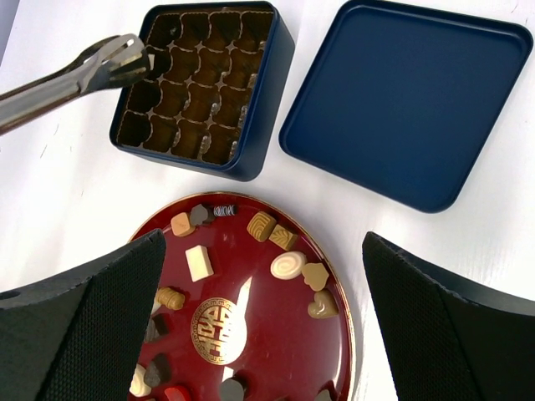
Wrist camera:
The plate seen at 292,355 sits 8.6in from the gripper's fingertips.
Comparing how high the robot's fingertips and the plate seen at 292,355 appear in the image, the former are higher.
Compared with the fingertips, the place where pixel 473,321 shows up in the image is lower.
